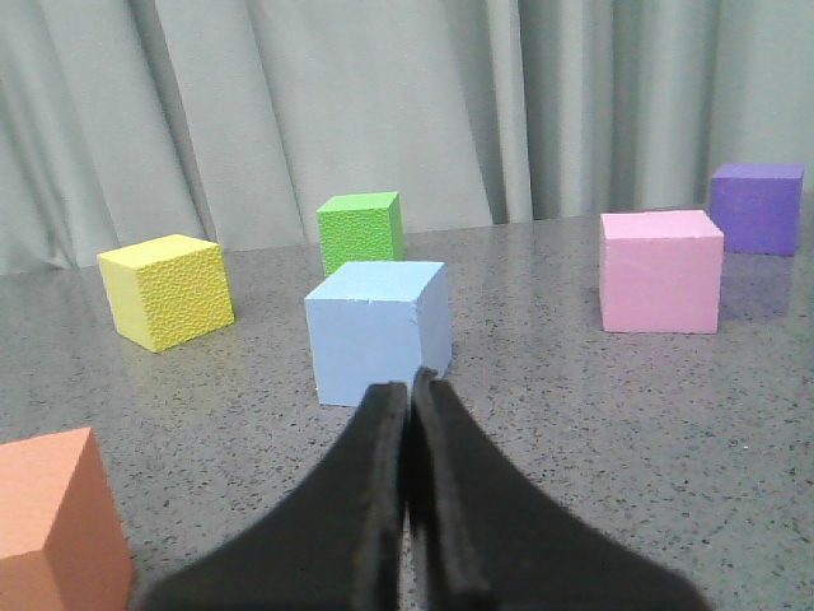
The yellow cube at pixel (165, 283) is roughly 8 cm across.
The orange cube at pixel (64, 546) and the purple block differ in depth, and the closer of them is the orange cube.
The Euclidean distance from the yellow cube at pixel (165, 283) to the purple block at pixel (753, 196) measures 43 cm.
